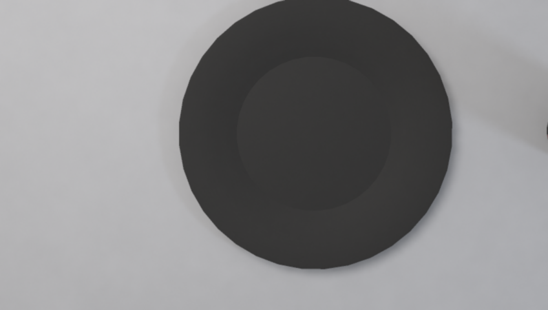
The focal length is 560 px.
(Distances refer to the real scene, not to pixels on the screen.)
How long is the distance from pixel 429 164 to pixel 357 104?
0.09 m

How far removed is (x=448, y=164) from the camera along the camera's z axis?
0.53m

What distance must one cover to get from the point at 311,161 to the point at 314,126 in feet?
0.11

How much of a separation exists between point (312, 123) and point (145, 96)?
0.17 metres

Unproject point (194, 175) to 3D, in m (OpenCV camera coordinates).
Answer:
(-0.076, 0.020, 0.545)

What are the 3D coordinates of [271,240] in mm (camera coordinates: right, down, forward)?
(-3, 83, 544)

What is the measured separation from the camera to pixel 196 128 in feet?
1.79

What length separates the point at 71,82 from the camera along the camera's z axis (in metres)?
0.56

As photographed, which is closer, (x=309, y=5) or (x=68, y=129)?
(x=309, y=5)

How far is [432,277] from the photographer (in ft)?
1.80

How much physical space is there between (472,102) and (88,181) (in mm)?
385

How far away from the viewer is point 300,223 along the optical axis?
0.55 m

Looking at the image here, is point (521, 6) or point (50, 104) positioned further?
point (50, 104)

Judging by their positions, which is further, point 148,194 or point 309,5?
point 148,194

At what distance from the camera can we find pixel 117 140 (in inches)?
22.21

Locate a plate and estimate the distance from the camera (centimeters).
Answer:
[315, 133], 54.6 centimeters

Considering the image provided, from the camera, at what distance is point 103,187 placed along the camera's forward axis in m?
0.57

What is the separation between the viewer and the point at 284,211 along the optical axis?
1.802 feet
